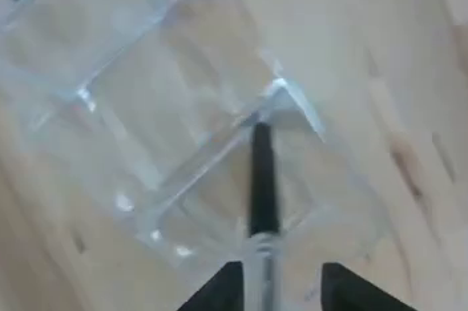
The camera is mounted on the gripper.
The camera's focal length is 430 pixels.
- Give the depth of the brush located at column 263, row 207 relative to the camera.
- 0.207 metres
- Gripper pointing at the brush located at column 263, row 207 with under 0.04 metres of offset from its axis? Return a boolean.
- true
